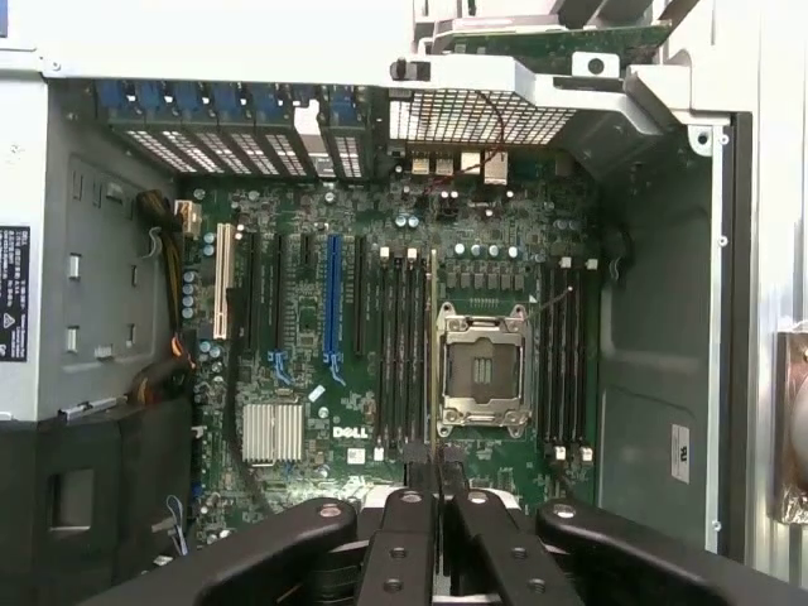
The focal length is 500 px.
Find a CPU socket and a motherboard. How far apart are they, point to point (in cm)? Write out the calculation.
CPU socket: at (484, 347), depth ≈ 38.3 cm
Motherboard: at (383, 297), depth ≈ 38.3 cm
Offset across the image ≈ 8.7 cm
Depth offset = 38.3 − 38.3 = 0.0 cm
Distance = √(offset across the image² + depth offset²) = √(8.7² + 0.0²) = 8.7 cm
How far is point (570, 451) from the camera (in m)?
0.373
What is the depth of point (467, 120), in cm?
31.4
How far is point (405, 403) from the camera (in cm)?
38.0
